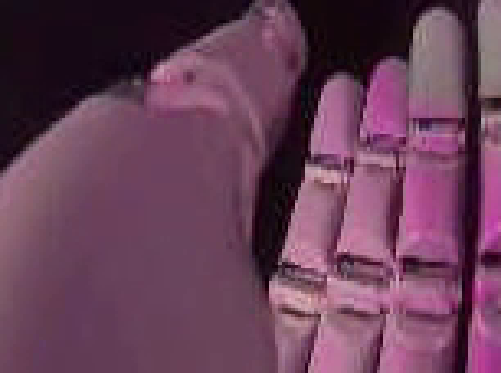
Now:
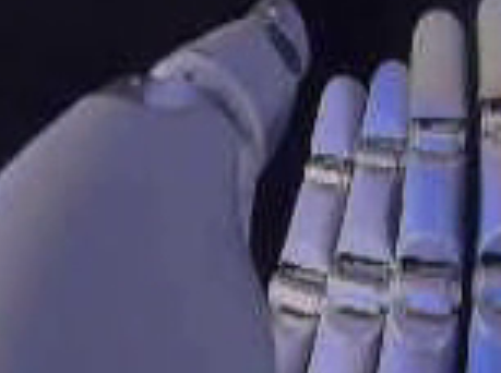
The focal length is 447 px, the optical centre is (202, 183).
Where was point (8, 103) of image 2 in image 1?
[33, 79]
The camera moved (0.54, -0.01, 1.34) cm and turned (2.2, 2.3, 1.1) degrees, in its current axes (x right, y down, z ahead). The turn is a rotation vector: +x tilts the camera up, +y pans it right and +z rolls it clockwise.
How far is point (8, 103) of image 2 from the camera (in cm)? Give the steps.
In image 1: (33, 79)
Lens distortion: too large to triangulate
Depth ≈ 74.1 cm
